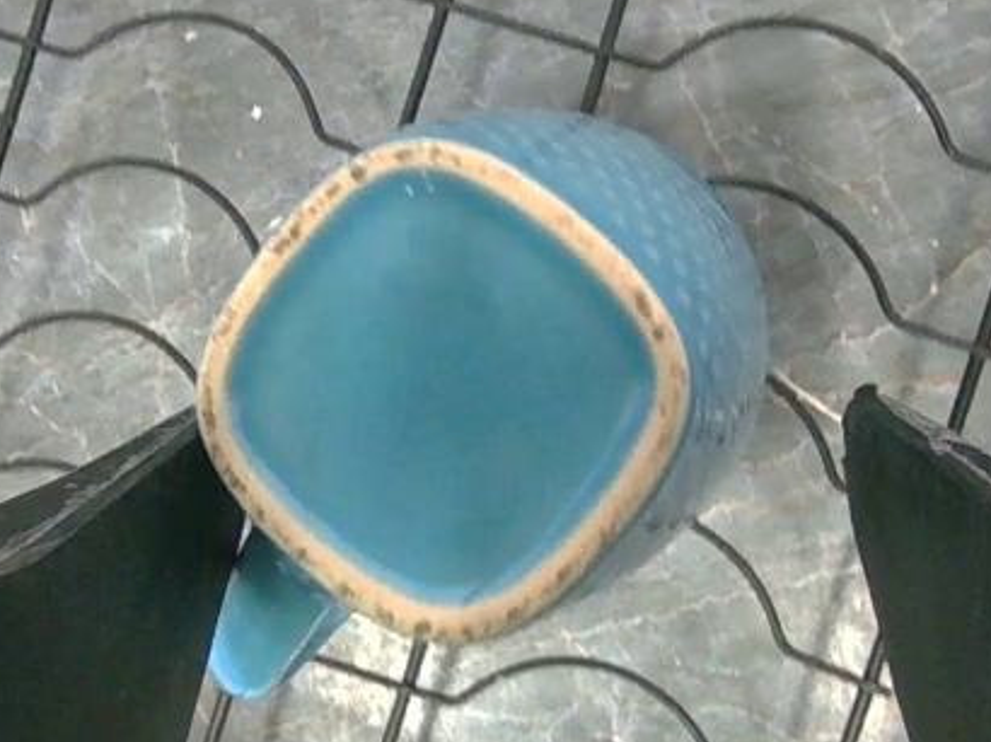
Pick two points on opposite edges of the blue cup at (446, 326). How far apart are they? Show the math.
Real size ≈ 5.6 cm
Edge pixels: (398, 135), (522, 624)
Size in the image = sqrt((522 - 398)^2 + (624 - 135)^2) = 504 px
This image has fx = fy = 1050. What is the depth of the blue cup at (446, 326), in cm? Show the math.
Distance from the camera = focal length * real size / size in the image = 1050 * 5.6 / 504 = 11.7 cm
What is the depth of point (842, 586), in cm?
23.2
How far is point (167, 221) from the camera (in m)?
0.253
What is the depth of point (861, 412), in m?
0.142
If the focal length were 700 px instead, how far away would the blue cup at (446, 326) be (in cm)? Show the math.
Distance from the camera = focal length * real size / size in the image = 700 * 5.6 / 504 = 7.8 cm
